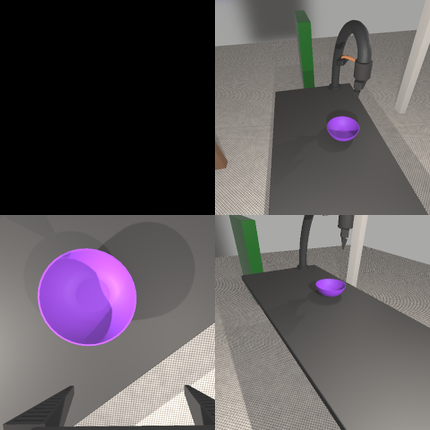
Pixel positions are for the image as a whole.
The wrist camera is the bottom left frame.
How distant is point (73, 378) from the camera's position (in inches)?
17.07

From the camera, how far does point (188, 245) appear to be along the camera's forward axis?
0.336 metres

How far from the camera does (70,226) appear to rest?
1.150 ft

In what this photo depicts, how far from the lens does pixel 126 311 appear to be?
34.8 centimetres

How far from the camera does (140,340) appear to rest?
39.7cm

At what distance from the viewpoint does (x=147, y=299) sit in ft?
1.224

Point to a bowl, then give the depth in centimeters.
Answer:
[86, 296], 38.0 centimeters
